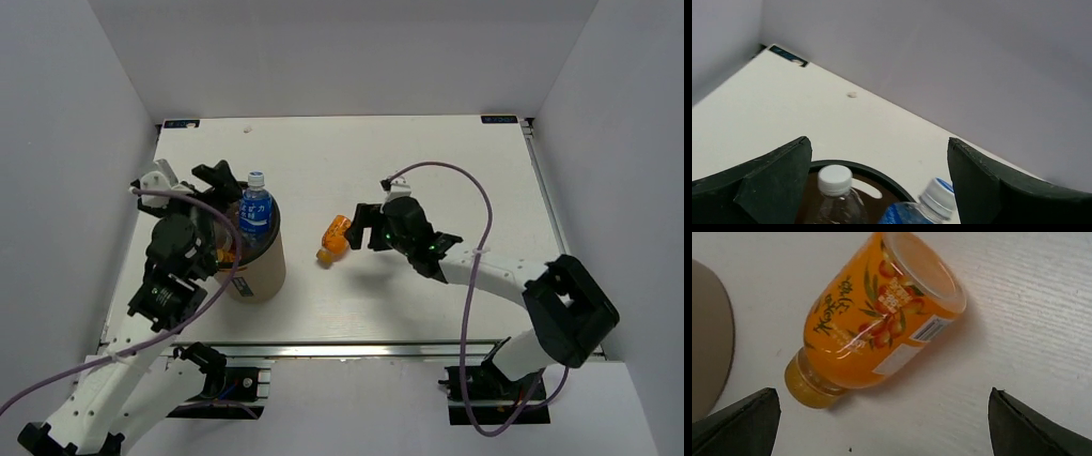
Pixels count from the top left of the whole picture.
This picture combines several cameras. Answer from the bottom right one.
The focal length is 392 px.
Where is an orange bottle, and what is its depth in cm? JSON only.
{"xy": [874, 316], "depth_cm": 19.3}
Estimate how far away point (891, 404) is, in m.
0.259
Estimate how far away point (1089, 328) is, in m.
0.215
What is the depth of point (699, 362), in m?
0.304
